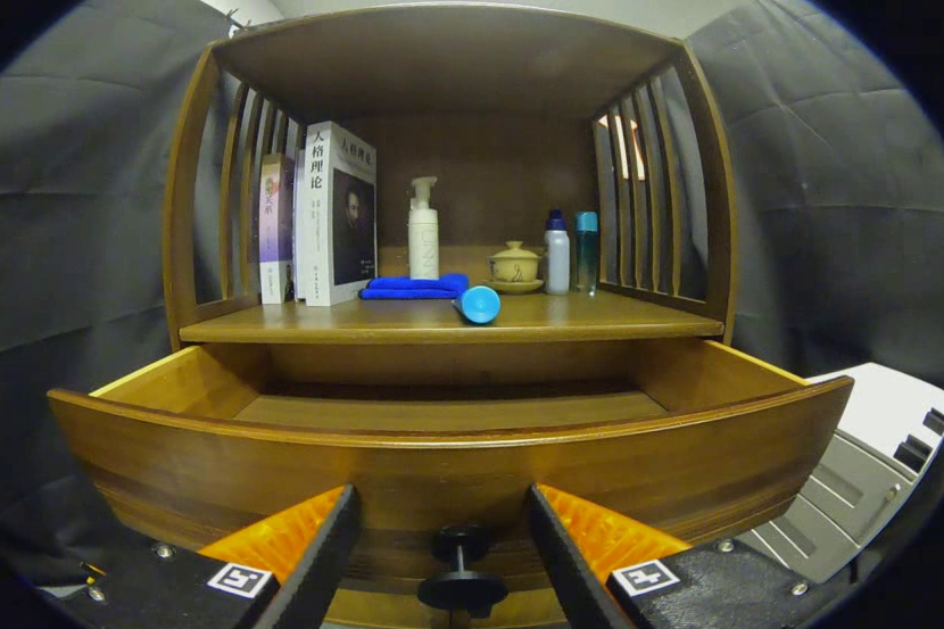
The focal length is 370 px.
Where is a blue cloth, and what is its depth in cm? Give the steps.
Pixel: (392, 286)
Opposite edges: (364, 288), (468, 285)
Span in pixels = sqrt((468 - 364)**2 + (288 - 285)**2) = 104 px
Actual span ~ 14.2 cm
Distance from the camera = focal length * actual span / span in pixels = 370 * 14.2 / 104 = 50.5 cm
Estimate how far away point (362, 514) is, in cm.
14.1
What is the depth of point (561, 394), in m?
0.428
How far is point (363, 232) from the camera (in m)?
0.524
